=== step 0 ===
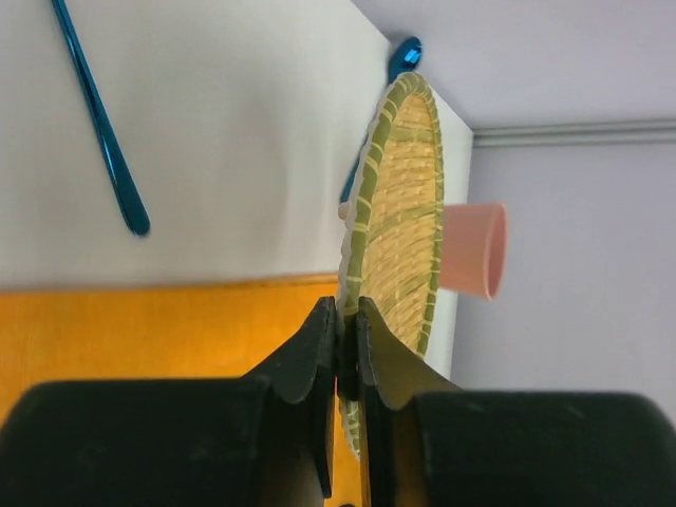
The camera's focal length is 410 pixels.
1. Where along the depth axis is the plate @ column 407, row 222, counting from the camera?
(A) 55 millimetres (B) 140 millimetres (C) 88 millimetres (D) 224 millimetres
D
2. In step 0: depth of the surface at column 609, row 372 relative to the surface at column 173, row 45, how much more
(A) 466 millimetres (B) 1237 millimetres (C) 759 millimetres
A
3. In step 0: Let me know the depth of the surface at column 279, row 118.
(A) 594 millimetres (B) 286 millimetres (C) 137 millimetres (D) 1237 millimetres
B
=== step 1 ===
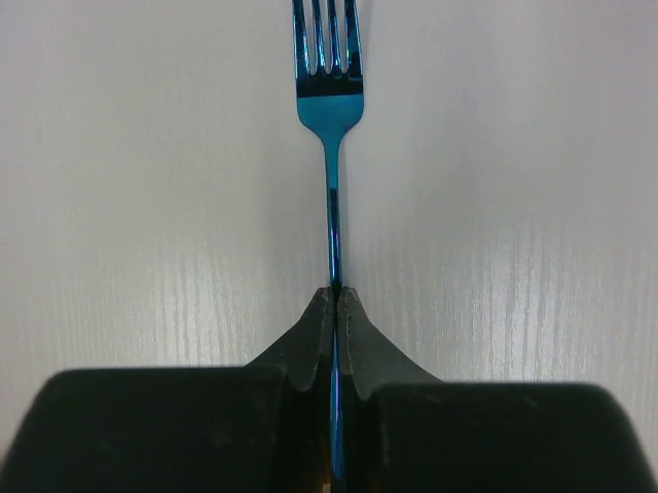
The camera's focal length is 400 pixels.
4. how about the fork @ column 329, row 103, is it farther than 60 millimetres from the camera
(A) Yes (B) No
A
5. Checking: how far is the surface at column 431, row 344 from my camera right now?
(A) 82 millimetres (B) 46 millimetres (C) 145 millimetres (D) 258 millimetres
C
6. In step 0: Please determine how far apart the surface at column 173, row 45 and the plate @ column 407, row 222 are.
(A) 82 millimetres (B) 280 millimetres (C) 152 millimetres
C
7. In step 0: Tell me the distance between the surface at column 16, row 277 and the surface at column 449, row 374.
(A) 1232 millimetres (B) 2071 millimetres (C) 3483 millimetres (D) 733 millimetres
D
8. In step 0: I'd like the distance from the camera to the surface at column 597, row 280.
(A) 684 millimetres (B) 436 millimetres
A
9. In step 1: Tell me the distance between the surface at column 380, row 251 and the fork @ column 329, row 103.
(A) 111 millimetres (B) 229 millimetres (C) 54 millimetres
C
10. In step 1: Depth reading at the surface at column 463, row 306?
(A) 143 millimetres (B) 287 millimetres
A
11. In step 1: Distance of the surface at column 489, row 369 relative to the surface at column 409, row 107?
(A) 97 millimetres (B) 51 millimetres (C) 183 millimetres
A
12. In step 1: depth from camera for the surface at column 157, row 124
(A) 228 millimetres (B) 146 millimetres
B
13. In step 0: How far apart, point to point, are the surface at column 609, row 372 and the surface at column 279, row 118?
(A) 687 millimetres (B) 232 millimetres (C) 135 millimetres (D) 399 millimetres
A
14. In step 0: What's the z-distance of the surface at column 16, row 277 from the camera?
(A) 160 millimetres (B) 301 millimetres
A
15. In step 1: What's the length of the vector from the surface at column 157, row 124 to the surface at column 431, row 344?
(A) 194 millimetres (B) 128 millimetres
B
